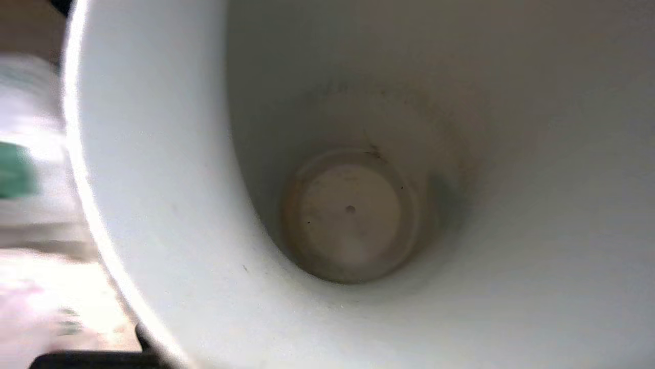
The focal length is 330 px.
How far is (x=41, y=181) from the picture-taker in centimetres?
14.5

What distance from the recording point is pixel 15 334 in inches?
5.14

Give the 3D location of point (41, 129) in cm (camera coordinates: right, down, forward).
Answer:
(-12.6, -2.6, 14.6)

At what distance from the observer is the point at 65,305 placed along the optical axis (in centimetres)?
14.4

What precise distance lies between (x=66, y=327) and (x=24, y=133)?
85 mm

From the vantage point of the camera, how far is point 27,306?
0.456 feet

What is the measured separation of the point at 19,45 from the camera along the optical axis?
17.9cm

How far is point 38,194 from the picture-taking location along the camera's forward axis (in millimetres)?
145

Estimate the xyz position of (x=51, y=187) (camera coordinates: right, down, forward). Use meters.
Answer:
(-0.122, 0.000, 0.146)

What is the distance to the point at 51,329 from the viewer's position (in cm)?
13.3

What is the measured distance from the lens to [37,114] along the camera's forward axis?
0.146 metres

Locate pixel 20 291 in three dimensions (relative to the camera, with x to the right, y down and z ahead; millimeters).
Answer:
(-137, 47, 148)

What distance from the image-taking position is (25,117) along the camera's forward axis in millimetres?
144
